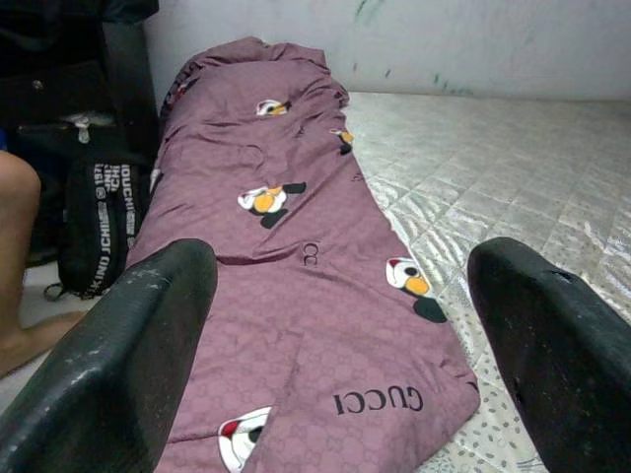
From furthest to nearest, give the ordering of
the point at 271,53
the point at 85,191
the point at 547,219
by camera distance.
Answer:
the point at 271,53 → the point at 85,191 → the point at 547,219

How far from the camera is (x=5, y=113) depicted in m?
0.93

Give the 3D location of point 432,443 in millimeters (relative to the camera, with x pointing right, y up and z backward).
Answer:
(114, -212, -405)

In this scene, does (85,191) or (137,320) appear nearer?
(137,320)

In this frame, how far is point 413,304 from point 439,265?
13.2cm

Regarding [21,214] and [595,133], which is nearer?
[21,214]

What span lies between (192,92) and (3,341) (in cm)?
72.2

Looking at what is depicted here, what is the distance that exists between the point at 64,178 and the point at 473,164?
1049 millimetres

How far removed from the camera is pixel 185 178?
31.27 inches

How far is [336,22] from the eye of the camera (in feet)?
4.11

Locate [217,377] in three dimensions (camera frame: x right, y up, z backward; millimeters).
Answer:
(-116, -160, -450)

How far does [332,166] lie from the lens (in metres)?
0.86

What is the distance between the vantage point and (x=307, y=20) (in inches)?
48.64

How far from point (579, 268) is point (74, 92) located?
1122 millimetres

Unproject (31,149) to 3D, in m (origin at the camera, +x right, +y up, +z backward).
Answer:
(-0.723, 0.216, -0.995)

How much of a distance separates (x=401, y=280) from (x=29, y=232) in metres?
0.68

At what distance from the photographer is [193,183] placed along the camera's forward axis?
77.8 centimetres

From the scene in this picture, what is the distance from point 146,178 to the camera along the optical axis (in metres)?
1.06

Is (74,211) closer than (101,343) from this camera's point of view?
No

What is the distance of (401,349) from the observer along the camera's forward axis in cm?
49.0

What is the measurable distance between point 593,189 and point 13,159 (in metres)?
1.20

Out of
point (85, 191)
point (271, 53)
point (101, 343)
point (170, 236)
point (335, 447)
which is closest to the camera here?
point (101, 343)

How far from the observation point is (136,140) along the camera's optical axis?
108.3cm
